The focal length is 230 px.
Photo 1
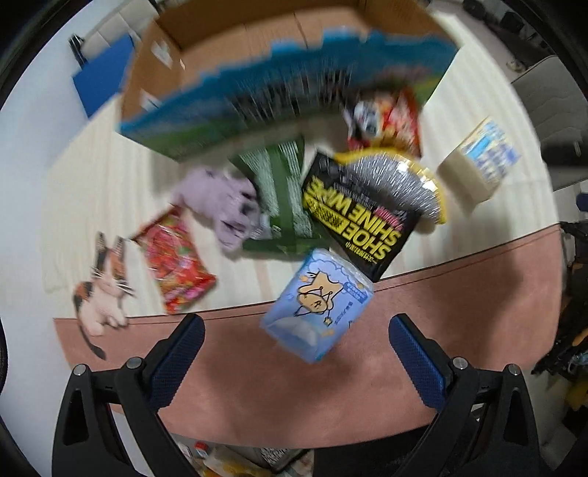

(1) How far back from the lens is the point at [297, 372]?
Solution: Somewhere near 27 cm.
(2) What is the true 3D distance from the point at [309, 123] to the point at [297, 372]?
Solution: Around 33 cm.
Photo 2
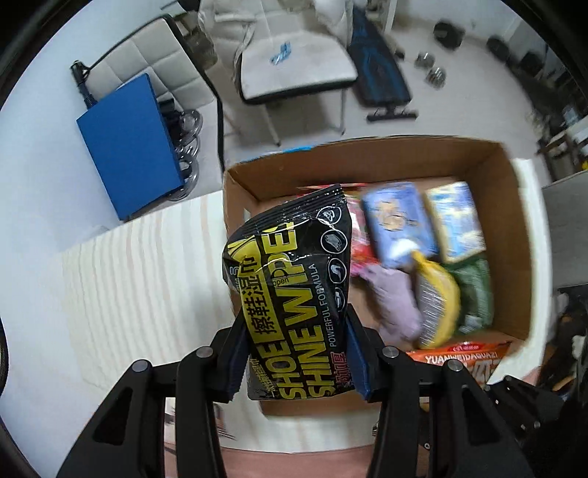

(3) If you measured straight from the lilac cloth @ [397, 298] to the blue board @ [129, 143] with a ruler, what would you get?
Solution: Around 77 cm, point to point.
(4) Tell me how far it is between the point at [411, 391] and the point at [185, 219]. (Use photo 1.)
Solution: Close to 41 cm.
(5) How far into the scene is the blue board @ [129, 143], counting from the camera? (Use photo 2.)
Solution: About 49 cm from the camera.
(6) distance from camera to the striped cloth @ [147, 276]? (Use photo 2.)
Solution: Around 35 cm.
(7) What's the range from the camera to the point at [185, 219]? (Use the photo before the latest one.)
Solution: Depth: 29 cm.
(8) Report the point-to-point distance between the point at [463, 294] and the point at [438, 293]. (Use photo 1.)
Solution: Roughly 4 cm in a straight line.
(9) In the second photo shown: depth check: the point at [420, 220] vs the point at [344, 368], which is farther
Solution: The point at [420, 220], by depth.
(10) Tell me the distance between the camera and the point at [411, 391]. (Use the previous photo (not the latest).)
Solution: About 25 cm.
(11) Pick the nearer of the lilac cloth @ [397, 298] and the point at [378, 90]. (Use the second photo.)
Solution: The lilac cloth @ [397, 298] is nearer.
